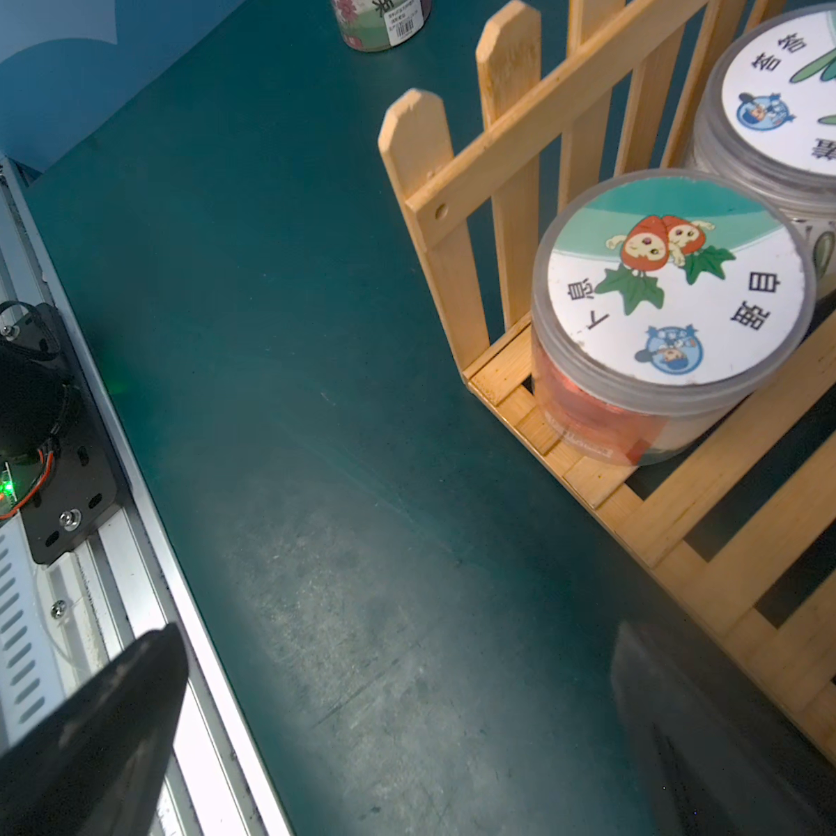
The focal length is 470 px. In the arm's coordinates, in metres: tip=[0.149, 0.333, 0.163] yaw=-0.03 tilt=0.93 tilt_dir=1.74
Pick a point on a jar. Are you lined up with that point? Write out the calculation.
Jar: pixel (674, 280)
Where the gripper would land if lowered vertically: (476, 642)
Error right in the image: about 0.085 m
Error up in the image: about 0.105 m
Image right, in the arm's axes = (cos(yaw), sin(yaw)) = (cos(-0.03), sin(-0.03)) = (1.000, -0.030)
Image up, in the arm's axes = (-sin(yaw), cos(yaw)) = (0.030, 1.000)
Move = error right * image right + error up * image up = 0.085 * (1.000, -0.030) + 0.105 * (0.030, 1.000) = (0.088, 0.102) m
Target = tip + move = (0.149, 0.333) + (0.088, 0.102) = (0.237, 0.435) m
Distance to move = sqrt(0.088^2 + 0.102^2) = 0.135 m
Lined up (within 0.02 m)? 0.135 >= 0.02, so no
